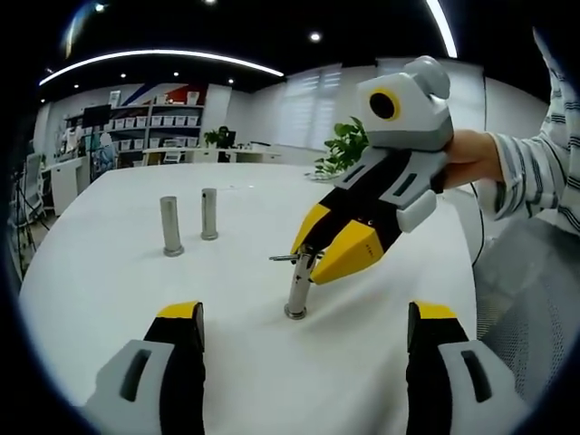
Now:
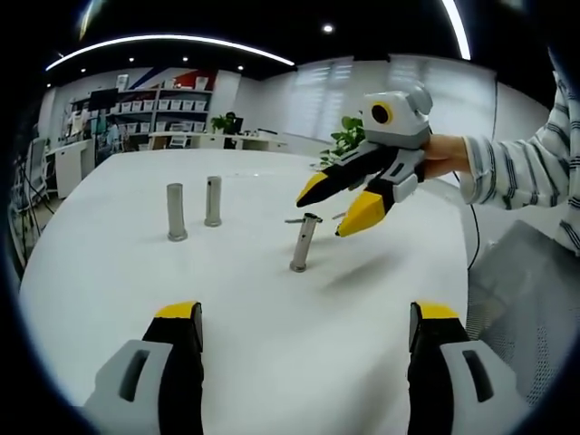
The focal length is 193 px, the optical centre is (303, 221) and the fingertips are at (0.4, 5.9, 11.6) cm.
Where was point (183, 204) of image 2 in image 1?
[177, 218]
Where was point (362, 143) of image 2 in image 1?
[366, 151]
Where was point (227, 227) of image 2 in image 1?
[224, 240]
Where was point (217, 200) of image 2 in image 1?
[213, 213]
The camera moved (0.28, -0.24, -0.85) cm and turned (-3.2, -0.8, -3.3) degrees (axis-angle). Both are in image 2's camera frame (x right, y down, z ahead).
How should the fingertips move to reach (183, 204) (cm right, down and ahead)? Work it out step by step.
Match in image 1: (177, 218)
Lens distortion: too large to triangulate
Depth by eye ≈ 19.2 cm
Right of the camera ≈ -14.0 cm
Down from the camera ≈ -2.0 cm
From the fingertips = (right, down, depth) − fingertips = (-14.0, -2.0, 19.2) − (0.4, 5.9, 11.6) = (-14.4, -7.9, 7.6) cm
Between the fingers? no
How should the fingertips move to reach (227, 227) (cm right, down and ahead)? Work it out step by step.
Match in image 1: (224, 240)
Lens distortion: small
Corrected for the turn = (224, 240) rotated by (3.2, 0.8, 3.3) degrees = (227, 225)
Parallax in y = 225 − 227 = -2 px, too small to triangulate
Depth by eye ≈ 25.0 cm
Right of the camera ≈ -10.5 cm
Down from the camera ≈ 0.7 cm
From the fingertips = (right, down, depth) − fingertips = (-10.5, 0.7, 25.0) − (0.4, 5.9, 11.6) = (-10.9, -5.2, 13.4) cm
Between the fingers? no
